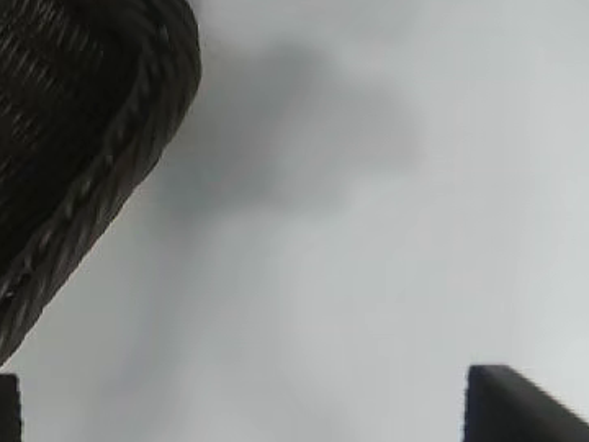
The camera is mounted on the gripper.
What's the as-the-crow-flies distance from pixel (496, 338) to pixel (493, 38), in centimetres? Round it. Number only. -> 11
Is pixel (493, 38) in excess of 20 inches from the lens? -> no
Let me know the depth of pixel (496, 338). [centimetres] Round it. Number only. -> 30
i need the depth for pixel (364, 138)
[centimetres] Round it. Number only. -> 32
